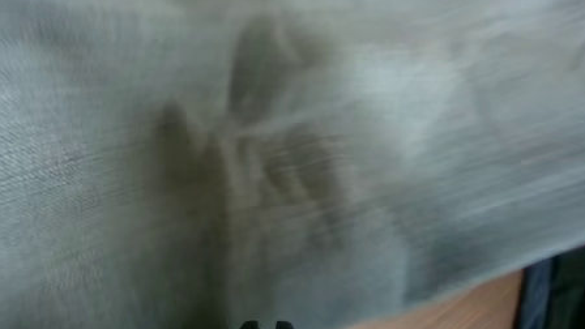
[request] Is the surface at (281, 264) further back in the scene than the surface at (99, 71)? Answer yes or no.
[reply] yes
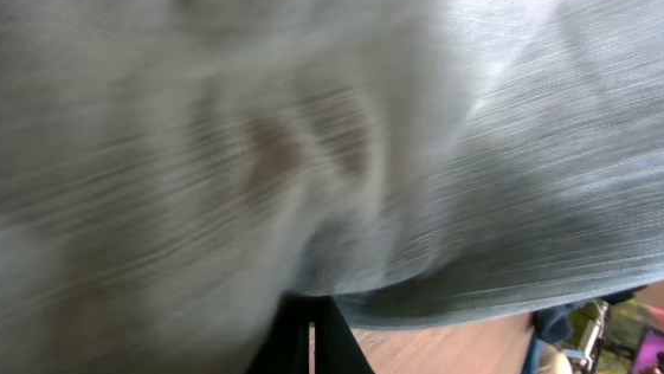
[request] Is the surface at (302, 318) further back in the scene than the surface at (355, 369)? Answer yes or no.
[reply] yes
